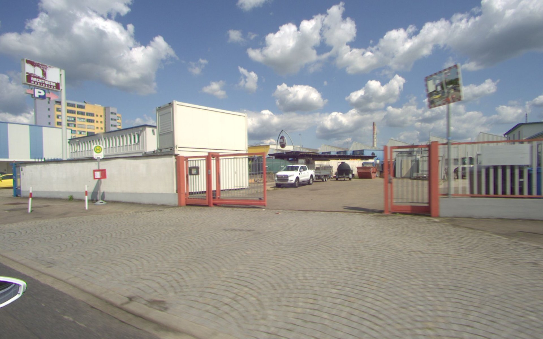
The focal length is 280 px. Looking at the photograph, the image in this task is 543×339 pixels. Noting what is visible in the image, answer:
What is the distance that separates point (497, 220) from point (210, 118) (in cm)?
1641

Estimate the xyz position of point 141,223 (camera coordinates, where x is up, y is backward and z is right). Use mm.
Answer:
(-1429, -8428, -3960)

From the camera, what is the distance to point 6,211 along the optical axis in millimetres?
11469

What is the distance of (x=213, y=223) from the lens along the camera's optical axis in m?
8.11

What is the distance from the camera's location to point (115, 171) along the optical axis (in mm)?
13089

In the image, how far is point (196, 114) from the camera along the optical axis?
1831 cm

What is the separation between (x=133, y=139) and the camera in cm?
4194

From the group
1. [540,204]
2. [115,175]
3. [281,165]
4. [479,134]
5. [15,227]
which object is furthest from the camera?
[479,134]

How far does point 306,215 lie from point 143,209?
6827 millimetres

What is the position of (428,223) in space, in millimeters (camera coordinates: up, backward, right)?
(-1225, -7186, 4045)

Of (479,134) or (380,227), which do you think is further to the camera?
(479,134)

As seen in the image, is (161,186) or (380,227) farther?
(161,186)

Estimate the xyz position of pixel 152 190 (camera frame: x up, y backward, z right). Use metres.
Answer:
(-0.66, -12.16, -5.25)

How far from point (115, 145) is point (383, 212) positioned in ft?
153

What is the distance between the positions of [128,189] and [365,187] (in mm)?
15624

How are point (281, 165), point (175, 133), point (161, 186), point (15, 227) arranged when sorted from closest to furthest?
point (15, 227) < point (161, 186) < point (175, 133) < point (281, 165)

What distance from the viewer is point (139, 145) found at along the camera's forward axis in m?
41.1

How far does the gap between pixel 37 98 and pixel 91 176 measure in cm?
511

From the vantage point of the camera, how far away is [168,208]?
1129cm

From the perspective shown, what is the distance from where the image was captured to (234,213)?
31.9 ft

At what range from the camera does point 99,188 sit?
13.6 meters

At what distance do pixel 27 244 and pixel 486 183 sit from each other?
11468mm
